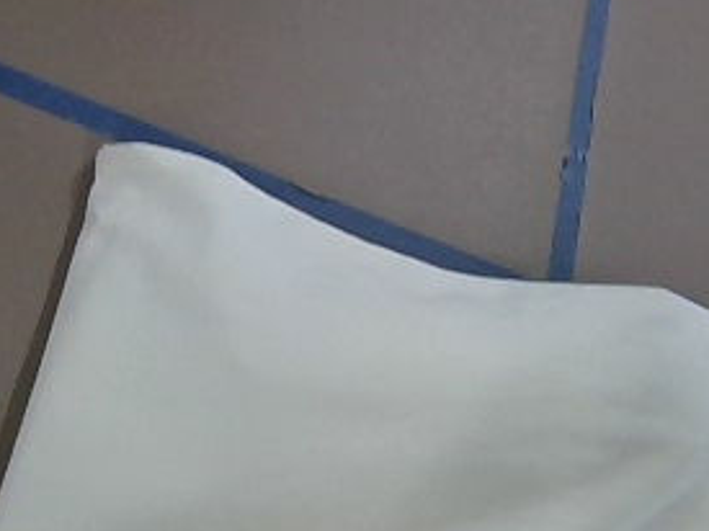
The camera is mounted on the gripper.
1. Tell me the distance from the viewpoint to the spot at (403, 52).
approx. 44.0 cm
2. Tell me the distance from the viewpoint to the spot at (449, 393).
approx. 39.8 cm
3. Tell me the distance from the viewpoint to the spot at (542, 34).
approx. 47.1 cm
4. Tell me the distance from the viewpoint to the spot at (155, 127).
approx. 38.8 cm
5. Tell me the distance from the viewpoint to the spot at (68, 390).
approx. 35.1 cm
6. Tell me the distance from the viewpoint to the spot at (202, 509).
approx. 35.4 cm
